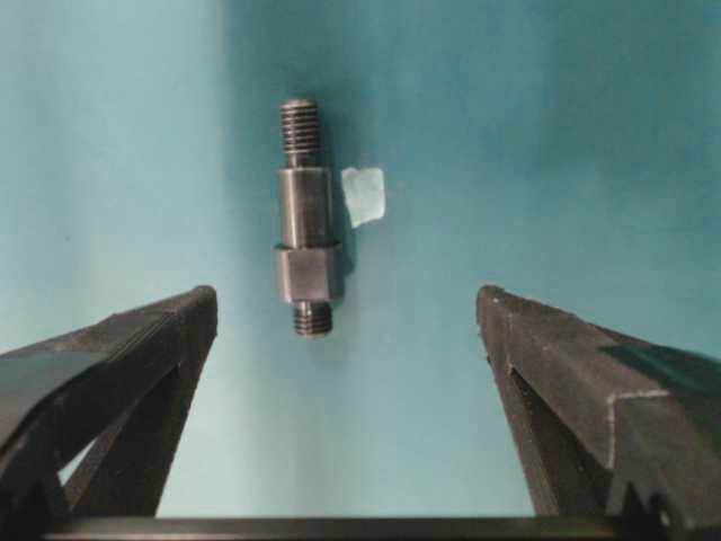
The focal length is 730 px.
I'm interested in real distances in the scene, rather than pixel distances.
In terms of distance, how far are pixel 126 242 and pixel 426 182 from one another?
8.6 cm

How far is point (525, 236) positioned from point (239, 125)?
8.7 cm

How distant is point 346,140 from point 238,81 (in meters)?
0.033

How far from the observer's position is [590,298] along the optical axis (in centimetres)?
22.1

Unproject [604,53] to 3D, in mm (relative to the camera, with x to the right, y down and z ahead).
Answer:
(66, -61, 196)

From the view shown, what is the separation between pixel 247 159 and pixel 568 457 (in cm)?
12.3

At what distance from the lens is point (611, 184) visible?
0.690 ft

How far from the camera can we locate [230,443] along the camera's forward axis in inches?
8.97

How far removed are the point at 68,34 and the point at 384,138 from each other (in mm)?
87

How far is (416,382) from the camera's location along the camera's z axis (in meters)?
0.225

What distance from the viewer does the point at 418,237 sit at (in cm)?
21.2

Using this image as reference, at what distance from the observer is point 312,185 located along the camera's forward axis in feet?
0.647

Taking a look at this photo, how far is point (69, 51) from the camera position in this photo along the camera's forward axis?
0.192m

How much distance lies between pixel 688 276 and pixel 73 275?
18.3cm

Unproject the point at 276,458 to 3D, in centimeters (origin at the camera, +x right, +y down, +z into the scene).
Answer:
(-2.5, 5.6, 23.0)

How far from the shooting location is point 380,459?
0.764 feet

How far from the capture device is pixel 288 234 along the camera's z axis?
0.202m

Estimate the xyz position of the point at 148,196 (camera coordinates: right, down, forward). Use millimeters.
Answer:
(-58, -23, 204)
